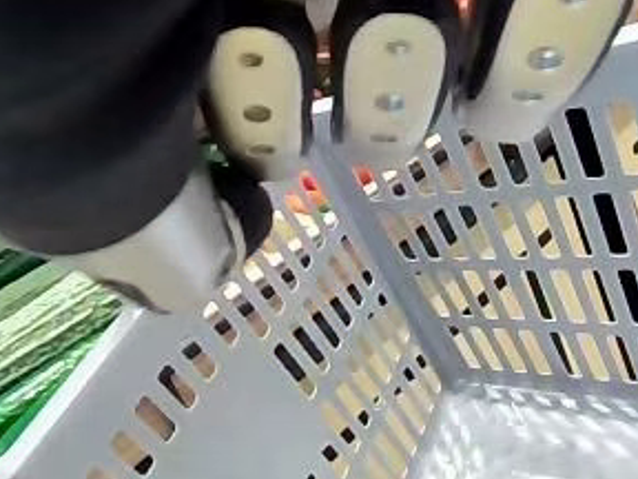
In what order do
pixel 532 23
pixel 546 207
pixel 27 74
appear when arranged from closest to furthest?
1. pixel 27 74
2. pixel 532 23
3. pixel 546 207

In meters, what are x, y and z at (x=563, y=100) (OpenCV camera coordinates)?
(0.035, -0.020, 0.099)

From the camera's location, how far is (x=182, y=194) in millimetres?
86

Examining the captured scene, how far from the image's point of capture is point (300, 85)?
9.4 cm

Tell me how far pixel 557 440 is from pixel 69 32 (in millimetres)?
345

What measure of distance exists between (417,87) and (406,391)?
0.298 meters

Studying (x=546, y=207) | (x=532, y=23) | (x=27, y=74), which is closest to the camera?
(x=27, y=74)

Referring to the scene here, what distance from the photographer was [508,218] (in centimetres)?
31.7

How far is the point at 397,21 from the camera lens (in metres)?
0.085

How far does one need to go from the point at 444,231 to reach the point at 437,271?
0.022 metres

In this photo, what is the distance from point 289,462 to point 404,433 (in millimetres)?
82

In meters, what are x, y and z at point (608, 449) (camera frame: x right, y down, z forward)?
(0.135, 0.098, 0.337)

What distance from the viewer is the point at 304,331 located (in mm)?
331

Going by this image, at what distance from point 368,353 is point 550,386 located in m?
0.097

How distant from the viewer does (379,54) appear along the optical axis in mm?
90

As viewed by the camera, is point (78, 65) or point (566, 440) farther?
point (566, 440)

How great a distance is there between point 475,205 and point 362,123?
212 mm

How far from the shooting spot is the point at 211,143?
123 millimetres

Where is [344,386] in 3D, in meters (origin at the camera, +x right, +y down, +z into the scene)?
(0.012, 0.072, 0.337)

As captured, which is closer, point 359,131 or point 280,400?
point 359,131

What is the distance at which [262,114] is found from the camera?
9.8 centimetres

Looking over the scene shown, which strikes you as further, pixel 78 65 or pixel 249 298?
pixel 249 298

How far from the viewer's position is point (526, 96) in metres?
0.098
